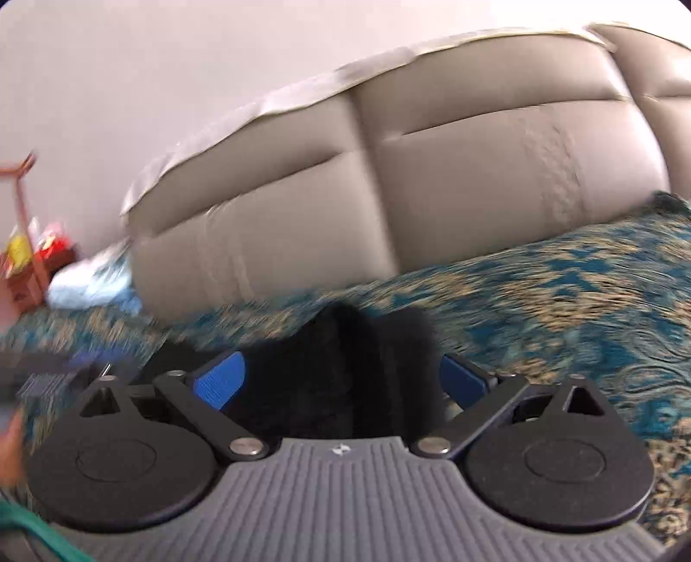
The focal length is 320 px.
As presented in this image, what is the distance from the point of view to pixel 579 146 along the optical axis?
42.3cm

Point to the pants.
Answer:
[345, 368]

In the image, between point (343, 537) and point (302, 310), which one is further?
point (302, 310)

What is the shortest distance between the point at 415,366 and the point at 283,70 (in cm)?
76.4

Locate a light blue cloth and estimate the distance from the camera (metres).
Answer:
[95, 285], 0.668 metres

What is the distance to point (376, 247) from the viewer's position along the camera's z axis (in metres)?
0.554

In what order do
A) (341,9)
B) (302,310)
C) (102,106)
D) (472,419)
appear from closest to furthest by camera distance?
(472,419)
(302,310)
(341,9)
(102,106)

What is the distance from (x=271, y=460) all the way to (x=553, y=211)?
558mm

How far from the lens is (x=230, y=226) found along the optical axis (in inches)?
23.75

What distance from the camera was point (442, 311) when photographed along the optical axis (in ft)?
0.989

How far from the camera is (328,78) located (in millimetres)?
596

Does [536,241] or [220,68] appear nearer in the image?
[536,241]

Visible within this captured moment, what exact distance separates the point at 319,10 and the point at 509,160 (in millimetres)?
604

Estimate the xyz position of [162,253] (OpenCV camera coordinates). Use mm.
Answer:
(-423, -49, 671)

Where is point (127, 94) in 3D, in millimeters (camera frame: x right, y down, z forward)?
(-777, -648, 831)

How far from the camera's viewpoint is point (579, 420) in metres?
0.054

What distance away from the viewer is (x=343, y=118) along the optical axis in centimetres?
58.7

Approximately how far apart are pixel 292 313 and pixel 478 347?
0.928 ft

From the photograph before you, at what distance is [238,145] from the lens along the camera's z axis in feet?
2.028
